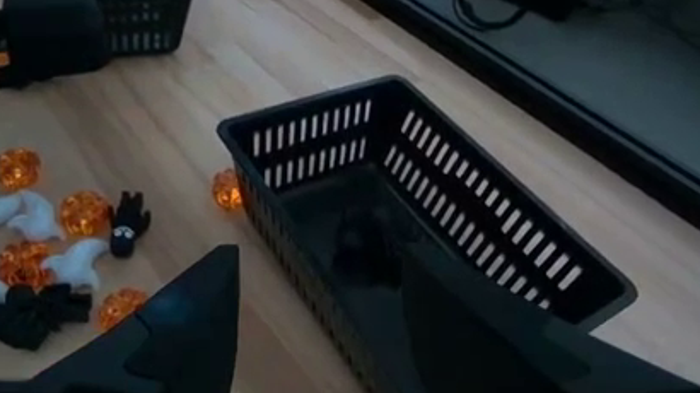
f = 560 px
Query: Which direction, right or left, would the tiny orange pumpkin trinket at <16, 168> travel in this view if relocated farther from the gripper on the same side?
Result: left
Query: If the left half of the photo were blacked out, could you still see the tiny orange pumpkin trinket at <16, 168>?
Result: no
